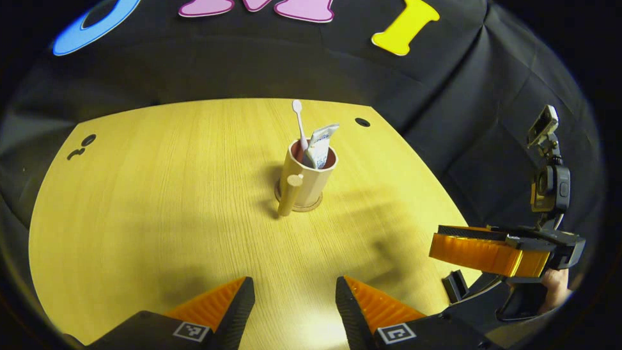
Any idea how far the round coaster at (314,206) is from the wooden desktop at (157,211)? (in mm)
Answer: Approx. 267mm
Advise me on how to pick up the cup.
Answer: Keep it upright and grip it gently.
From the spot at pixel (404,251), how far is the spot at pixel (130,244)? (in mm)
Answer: Approx. 468mm
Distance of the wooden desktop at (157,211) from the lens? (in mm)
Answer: Approx. 253mm
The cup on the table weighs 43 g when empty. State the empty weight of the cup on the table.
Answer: The cup weighs 43 g when empty.
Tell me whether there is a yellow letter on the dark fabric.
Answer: Yes, there is a yellow letter on the dark fabric.
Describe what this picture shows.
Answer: A robot gripper's view of a wooden table holding a cup with a toothbrush and a tube in it, with dark fabric and colorful letters behind and another gripper at the right.
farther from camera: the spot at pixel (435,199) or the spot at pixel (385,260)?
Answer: The spot at pixel (435,199)
